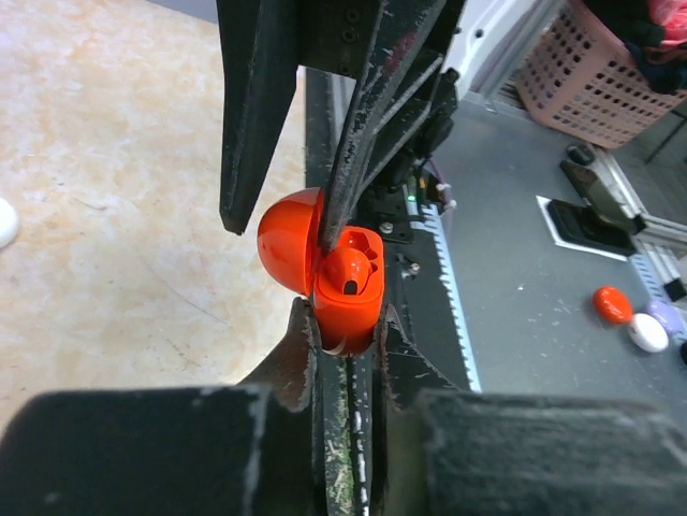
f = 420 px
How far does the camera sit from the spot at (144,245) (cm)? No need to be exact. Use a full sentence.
The spot at (144,245) appears at a camera distance of 35 cm.
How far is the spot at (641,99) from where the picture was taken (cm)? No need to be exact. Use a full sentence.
The distance from the camera to the spot at (641,99) is 72 cm.
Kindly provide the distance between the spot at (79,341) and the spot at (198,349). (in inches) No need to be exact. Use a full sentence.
The vector from the spot at (79,341) to the spot at (198,349) has a length of 3 in.
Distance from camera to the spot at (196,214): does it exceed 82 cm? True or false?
false
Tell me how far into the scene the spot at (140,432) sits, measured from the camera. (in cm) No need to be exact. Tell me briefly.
The depth of the spot at (140,432) is 3 cm.
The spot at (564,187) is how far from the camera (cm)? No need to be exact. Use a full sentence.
Along the camera's viewing axis, the spot at (564,187) is 67 cm out.
